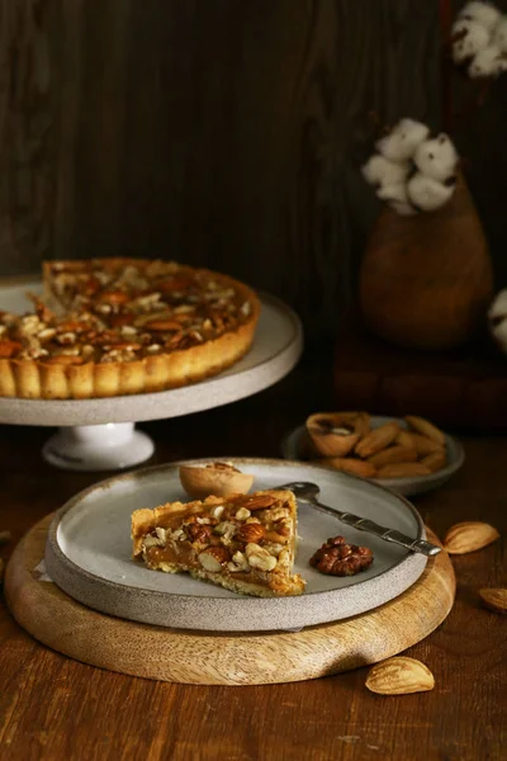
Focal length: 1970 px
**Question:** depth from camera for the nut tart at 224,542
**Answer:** about 109 cm

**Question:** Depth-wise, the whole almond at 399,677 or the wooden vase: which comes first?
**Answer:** the whole almond

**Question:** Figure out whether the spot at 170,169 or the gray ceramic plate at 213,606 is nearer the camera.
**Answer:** the gray ceramic plate at 213,606

